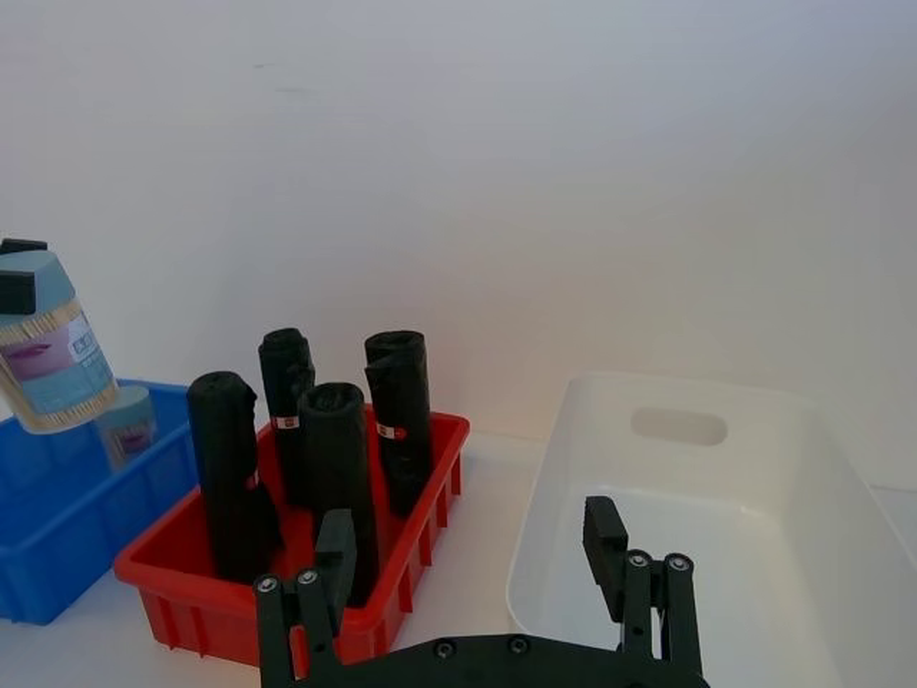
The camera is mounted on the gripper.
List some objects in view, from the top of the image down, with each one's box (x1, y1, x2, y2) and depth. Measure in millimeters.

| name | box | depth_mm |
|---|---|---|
| black garbage bag roll | [258, 328, 315, 507] | 448 |
| black garbage bag roll | [365, 331, 433, 517] | 429 |
| black garbage bag roll | [188, 373, 282, 585] | 398 |
| white plastic bin | [507, 374, 917, 688] | 401 |
| blue plastic basket | [0, 381, 196, 624] | 388 |
| black garbage bag roll | [299, 383, 380, 608] | 338 |
| red plastic basket | [115, 413, 470, 675] | 383 |

